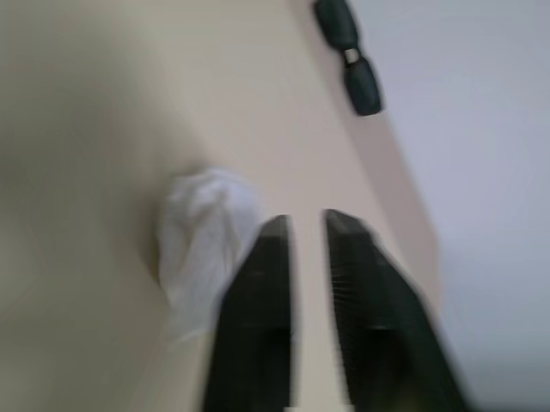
**Question:** Work out how far the spot at (x=192, y=263) is from the camera's viewpoint. Give it in centimetres. Use a full sentence.
**Answer:** The spot at (x=192, y=263) has a depth from the camera of 12.6 cm.

**Question:** What's the length of the vector from the spot at (x=359, y=238) to the spot at (x=151, y=180) (centimetres)? Use a full sentence.
**Answer:** The distance separating the spot at (x=359, y=238) and the spot at (x=151, y=180) is roughly 8.9 cm.

**Question:** Hey, which is nearer the camera, the spot at (x=391, y=278) or the spot at (x=168, y=209)? Use a full sentence.
**Answer:** Out of the spot at (x=391, y=278) and the spot at (x=168, y=209), closest to the camera is the spot at (x=391, y=278).

